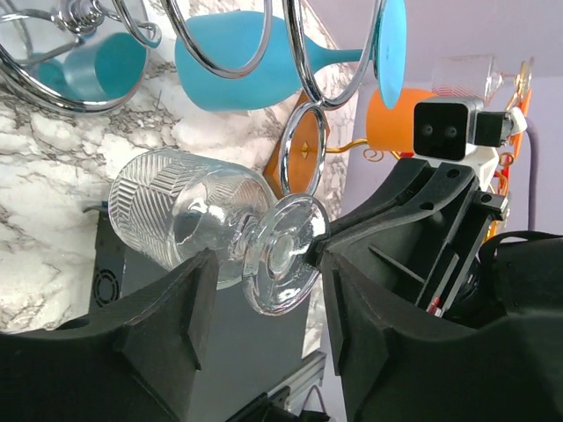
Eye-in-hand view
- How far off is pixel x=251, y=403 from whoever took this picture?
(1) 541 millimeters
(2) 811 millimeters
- 1
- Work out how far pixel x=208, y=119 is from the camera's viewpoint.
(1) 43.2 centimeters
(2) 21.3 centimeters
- 1
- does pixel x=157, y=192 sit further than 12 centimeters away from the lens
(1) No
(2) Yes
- 2
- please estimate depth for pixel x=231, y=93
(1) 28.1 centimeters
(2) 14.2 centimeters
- 1
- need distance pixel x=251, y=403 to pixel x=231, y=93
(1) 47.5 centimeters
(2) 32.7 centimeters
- 1
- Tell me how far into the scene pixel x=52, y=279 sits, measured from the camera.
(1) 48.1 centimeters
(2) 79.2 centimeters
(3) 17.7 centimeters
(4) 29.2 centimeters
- 4
